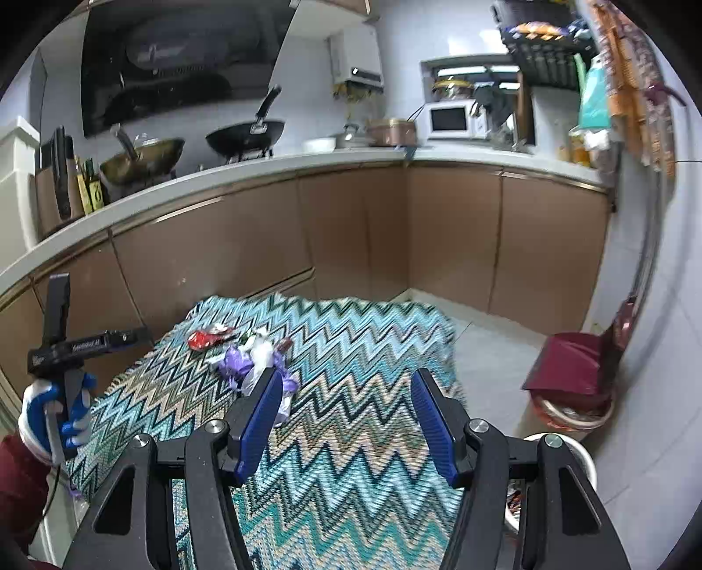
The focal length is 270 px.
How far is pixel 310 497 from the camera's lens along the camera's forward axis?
0.24 m

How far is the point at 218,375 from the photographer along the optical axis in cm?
42.3

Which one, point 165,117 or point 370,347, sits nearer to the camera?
point 370,347

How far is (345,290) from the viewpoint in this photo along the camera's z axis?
3.532ft

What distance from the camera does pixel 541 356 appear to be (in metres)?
0.60

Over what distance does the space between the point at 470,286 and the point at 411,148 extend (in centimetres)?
68.8

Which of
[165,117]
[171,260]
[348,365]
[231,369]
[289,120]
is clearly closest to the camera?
[231,369]

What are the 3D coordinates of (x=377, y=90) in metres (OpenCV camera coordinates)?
(0.202, -1.425, 1.361)

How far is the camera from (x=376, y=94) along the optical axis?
4.817 feet

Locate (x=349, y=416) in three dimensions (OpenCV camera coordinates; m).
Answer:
(0.003, 0.147, 0.337)

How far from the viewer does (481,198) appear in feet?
3.08

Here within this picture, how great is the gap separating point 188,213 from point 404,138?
1302mm

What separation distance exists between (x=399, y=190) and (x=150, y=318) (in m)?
1.09

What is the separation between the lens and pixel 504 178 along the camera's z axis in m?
0.82

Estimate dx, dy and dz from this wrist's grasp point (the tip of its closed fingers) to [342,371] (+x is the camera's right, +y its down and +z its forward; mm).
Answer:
(-9, 67, 285)

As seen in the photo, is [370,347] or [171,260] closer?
[370,347]

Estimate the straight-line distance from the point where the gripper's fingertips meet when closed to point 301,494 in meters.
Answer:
0.21

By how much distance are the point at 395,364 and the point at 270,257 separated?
0.54m

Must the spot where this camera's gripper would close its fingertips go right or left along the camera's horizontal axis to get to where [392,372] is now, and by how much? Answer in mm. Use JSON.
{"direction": "right", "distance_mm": 68}

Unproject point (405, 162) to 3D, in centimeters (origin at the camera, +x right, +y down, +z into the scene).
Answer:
(26.7, -65.4, 109.1)

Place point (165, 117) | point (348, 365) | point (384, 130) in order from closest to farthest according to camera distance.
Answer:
point (348, 365), point (165, 117), point (384, 130)

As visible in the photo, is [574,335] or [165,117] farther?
[165,117]

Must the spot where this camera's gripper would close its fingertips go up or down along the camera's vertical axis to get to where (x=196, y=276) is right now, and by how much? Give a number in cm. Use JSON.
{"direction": "up", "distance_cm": 11.5}

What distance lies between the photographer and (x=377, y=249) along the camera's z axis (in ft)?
3.76

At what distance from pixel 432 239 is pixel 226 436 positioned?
1260 mm

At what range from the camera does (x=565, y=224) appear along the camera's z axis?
0.72 metres

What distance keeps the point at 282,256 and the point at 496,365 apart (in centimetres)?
92.6
